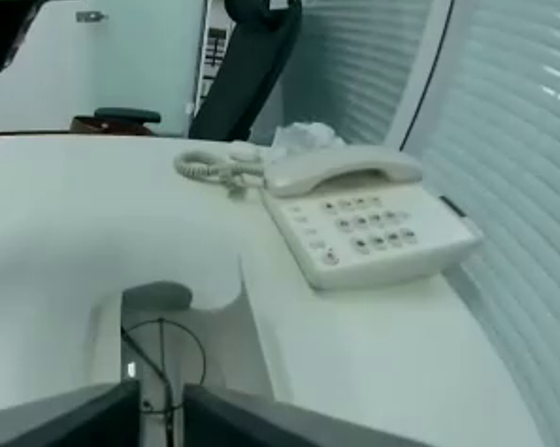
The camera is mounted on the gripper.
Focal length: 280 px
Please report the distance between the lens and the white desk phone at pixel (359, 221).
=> 11.5 inches.
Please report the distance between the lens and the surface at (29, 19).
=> 4.5 inches.
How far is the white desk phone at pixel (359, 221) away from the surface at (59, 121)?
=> 102.1 inches.
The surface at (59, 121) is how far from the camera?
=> 72.8 inches.
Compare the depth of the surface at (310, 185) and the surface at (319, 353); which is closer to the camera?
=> The surface at (319, 353).
